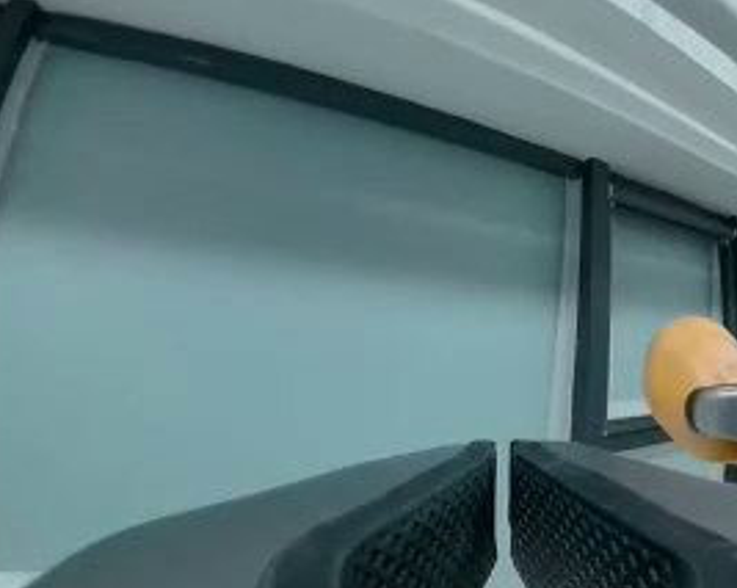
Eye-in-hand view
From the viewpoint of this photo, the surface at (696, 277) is 140 centimeters away.
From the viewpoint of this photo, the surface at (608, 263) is 118 centimeters away.
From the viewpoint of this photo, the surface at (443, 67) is 87 centimeters away.
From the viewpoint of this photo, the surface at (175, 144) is 100 centimeters away.
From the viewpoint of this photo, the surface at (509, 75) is 85 centimeters away.
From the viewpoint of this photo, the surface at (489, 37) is 81 centimeters away.
